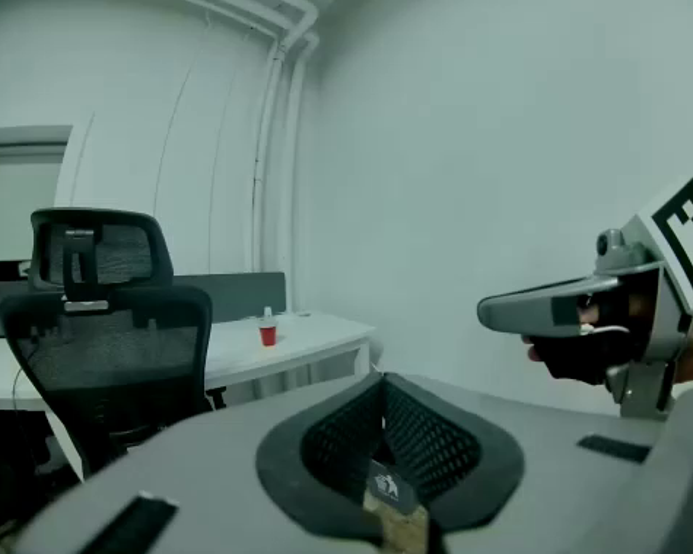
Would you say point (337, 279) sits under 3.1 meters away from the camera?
Yes.
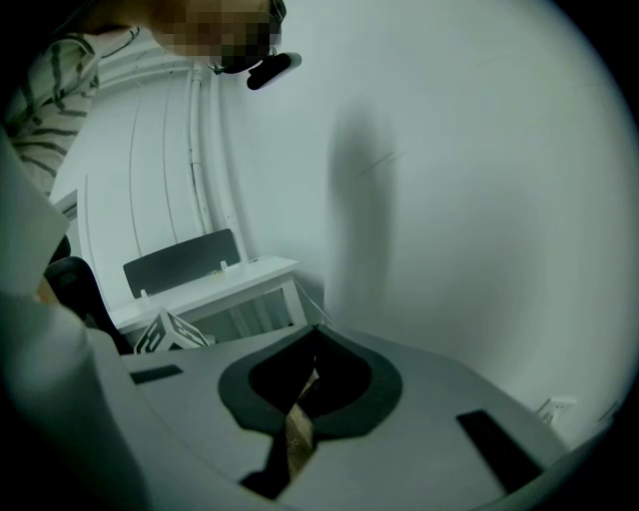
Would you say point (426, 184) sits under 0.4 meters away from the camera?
Yes.
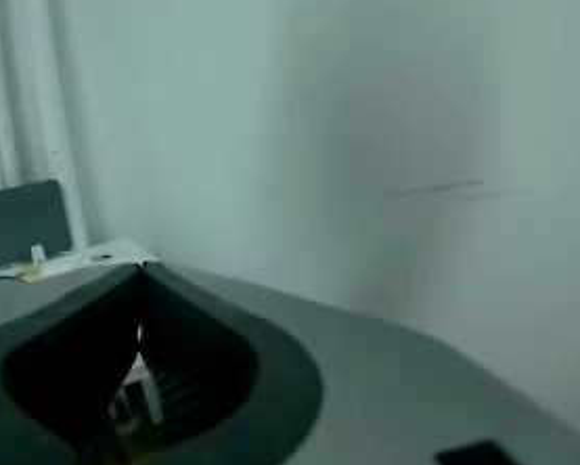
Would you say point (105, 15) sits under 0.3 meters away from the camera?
No.
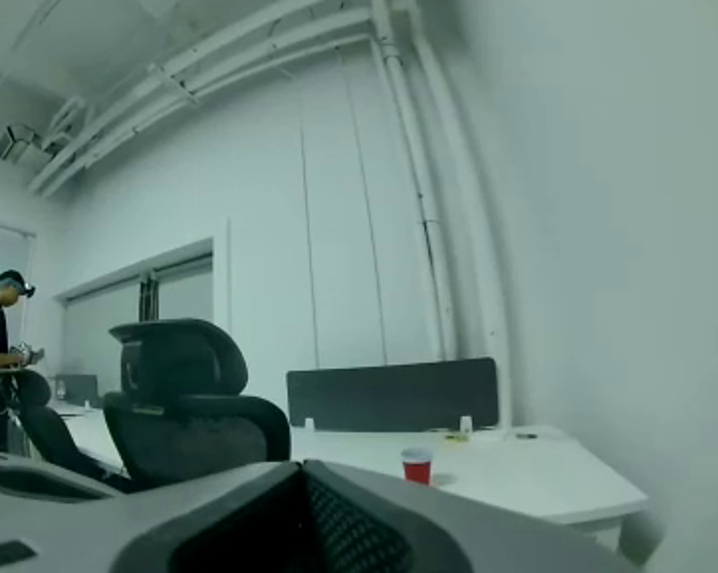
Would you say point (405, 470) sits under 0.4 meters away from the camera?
No.
